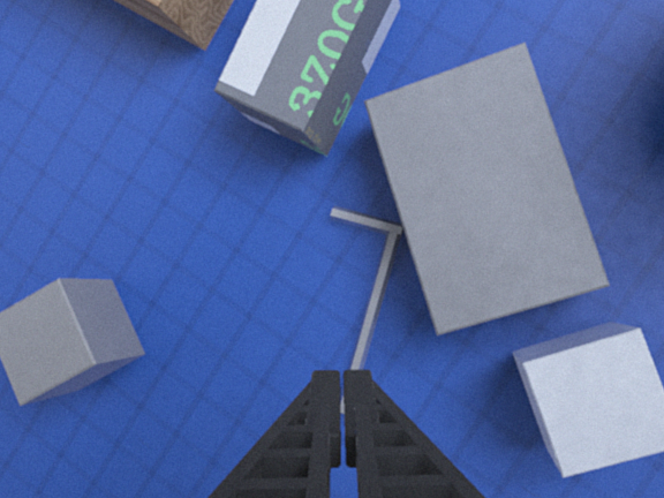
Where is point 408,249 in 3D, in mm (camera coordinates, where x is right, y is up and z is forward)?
(33, 0, 250)

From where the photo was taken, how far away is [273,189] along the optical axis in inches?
10.44

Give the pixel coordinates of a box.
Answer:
(484,191)

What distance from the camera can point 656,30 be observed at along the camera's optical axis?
0.235m

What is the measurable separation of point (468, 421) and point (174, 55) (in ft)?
0.697

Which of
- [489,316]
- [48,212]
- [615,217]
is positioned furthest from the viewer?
[48,212]

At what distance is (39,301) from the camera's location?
0.795 feet

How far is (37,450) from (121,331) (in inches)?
3.06

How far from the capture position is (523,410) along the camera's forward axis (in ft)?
0.775

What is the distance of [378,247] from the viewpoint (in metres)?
0.253

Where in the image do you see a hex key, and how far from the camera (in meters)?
(378, 280), 0.247 meters

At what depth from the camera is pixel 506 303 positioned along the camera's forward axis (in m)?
0.209

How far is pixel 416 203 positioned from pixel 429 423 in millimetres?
94

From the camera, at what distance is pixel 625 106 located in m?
0.236

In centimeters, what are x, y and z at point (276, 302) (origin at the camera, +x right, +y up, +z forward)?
(-2.5, -2.4, 26.1)

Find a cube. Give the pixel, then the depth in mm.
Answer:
[597,398], 194 mm

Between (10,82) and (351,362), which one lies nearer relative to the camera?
(351,362)

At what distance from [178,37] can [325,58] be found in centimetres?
9.8

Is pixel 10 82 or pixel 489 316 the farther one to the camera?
pixel 10 82

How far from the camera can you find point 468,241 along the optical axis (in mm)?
213
